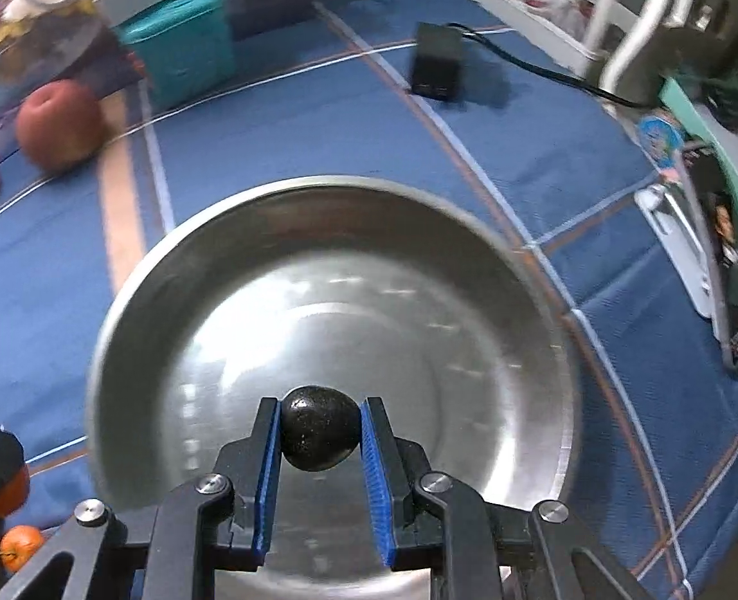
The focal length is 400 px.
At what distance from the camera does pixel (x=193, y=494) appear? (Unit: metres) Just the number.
0.069
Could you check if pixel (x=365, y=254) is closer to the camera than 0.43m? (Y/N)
Y.
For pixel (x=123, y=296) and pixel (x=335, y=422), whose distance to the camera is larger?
pixel (x=123, y=296)
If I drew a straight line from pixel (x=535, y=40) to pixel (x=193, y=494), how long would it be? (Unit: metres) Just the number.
0.530
